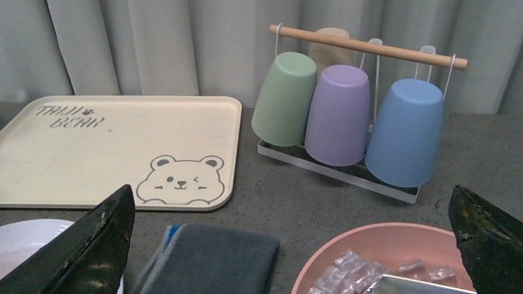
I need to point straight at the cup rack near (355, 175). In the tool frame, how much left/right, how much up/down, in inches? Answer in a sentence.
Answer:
To line the gripper up with the cup rack near (355, 175) in its own frame, it should move 5.0 inches right and 10.2 inches down.
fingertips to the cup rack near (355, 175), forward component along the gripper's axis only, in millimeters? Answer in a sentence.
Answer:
The forward distance from the fingertips along the approach axis to the cup rack near (355, 175) is 318 millimeters.
